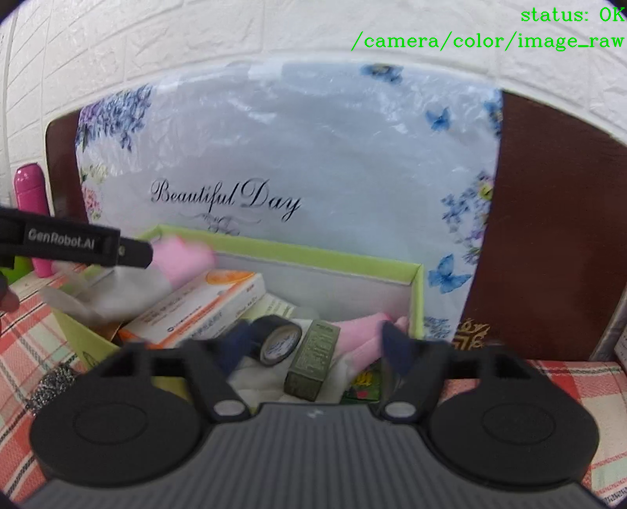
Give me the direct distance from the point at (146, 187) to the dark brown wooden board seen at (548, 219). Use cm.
39.3 cm
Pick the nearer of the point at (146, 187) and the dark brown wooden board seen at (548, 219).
The dark brown wooden board seen at (548, 219) is closer to the camera.
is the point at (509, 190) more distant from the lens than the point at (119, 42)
no
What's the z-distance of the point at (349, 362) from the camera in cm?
Approximately 19.0 cm.
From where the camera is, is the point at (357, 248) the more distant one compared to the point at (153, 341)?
yes
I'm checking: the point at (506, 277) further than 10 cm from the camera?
yes
